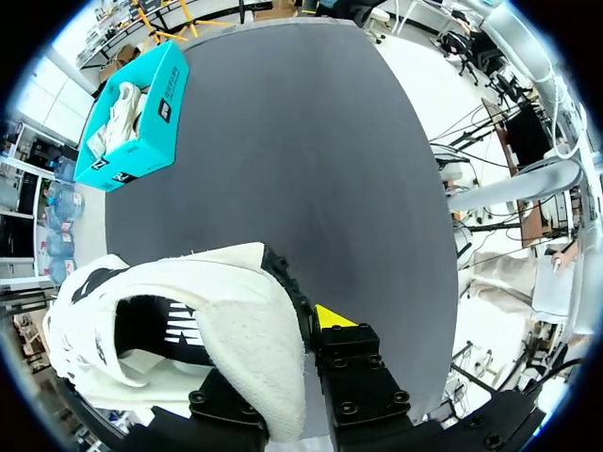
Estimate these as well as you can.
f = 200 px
Roughly how far is point [310, 295] from point [193, 213] in the actual scene, in m? Answer: 0.312 m
Roughly how far is point [304, 124] from point [439, 105] in the actual scene, in m? Answer: 1.926 m
Roughly how far is point [390, 166] from point [407, 183] in the actual scene, in m? Answer: 0.059 m
